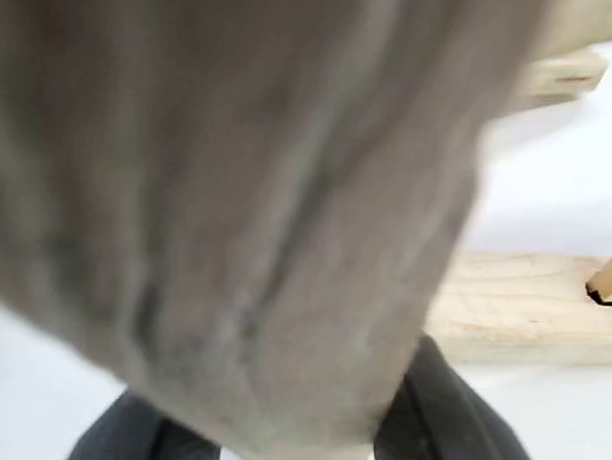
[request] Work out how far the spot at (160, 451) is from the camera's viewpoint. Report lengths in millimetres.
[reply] approximately 59 mm
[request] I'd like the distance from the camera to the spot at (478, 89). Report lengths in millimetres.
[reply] approximately 45 mm
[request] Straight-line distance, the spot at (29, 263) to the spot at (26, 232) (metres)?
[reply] approximately 0.005 m
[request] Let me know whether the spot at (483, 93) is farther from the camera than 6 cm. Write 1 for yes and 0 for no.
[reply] 0
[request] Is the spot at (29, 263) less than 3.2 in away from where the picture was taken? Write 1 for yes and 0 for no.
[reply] 1
